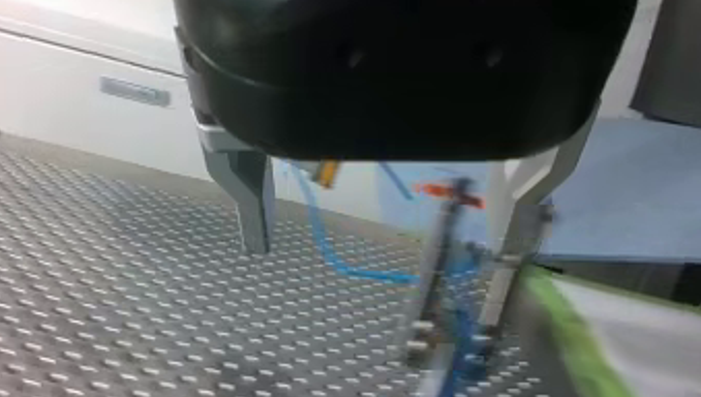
<question>The spot at (1, 317) vs the spot at (267, 286), which is nearer the lens? Format: JSON</question>
<answer>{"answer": "spot at (1, 317)"}</answer>
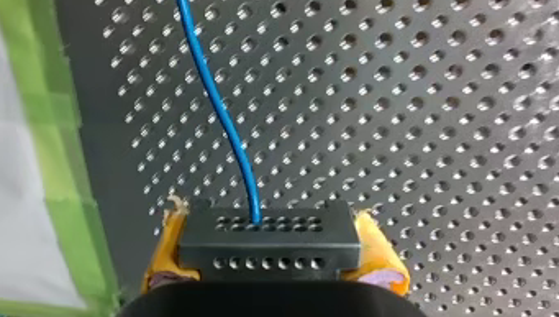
<question>The connector at pixel (269, 240) vs the spot at (143, 125), which is nearer the lens? Format: JSON</question>
<answer>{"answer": "connector at pixel (269, 240)"}</answer>
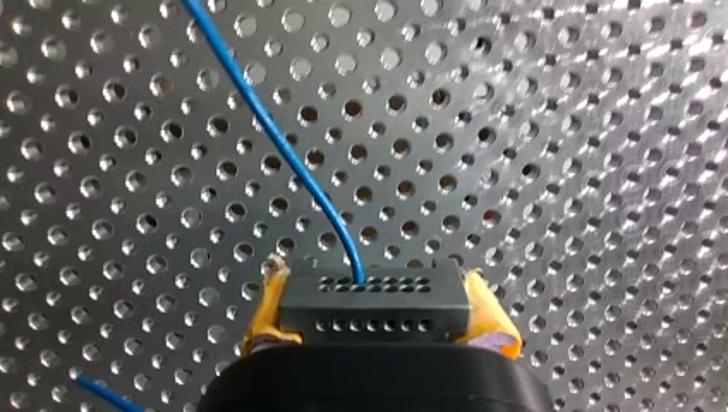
<question>The black connector block at pixel (373, 301) vs the spot at (136, 230), which is nearer the lens? Format: JSON</question>
<answer>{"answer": "black connector block at pixel (373, 301)"}</answer>
